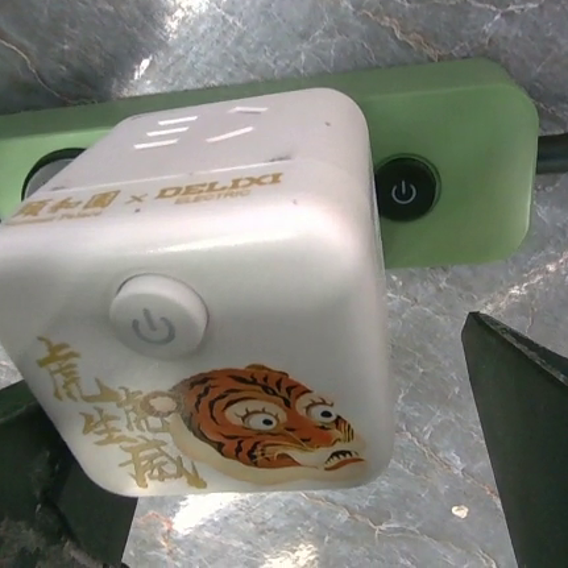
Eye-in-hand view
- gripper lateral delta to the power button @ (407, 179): 2.2 cm to the right
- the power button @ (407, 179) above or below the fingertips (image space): above
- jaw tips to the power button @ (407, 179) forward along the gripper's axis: 1.2 cm
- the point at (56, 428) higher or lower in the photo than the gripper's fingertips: lower
